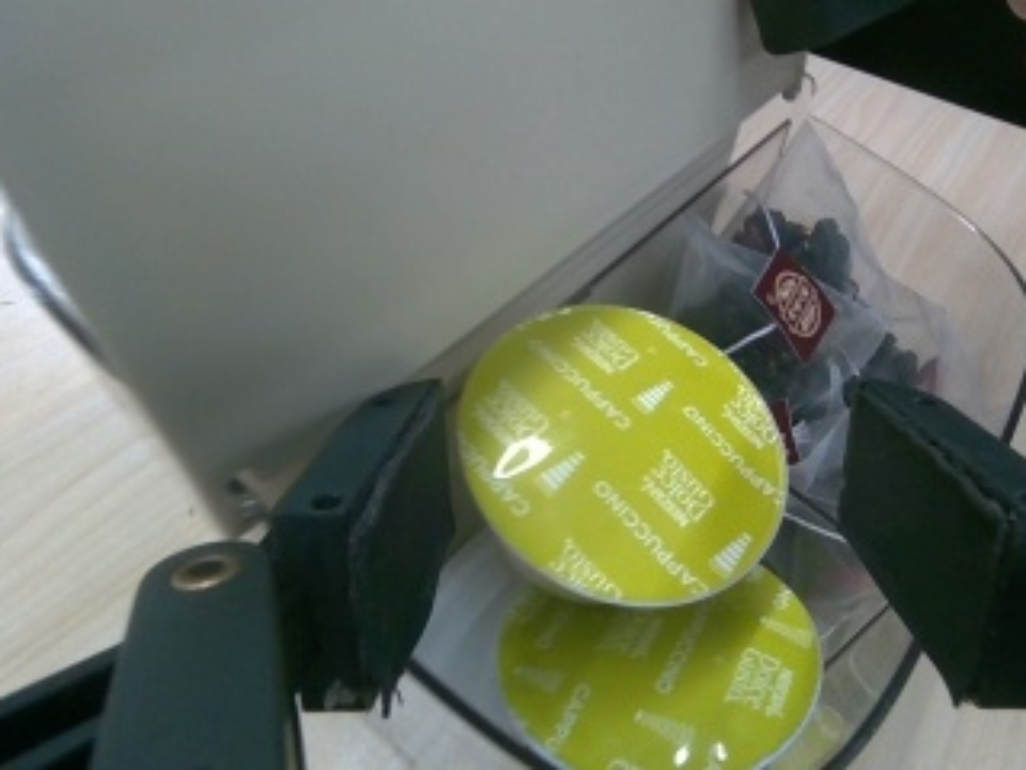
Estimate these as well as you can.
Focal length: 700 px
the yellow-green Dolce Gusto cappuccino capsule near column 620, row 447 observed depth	93 millimetres
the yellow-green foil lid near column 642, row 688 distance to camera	107 millimetres
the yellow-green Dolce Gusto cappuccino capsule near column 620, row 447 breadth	44 millimetres
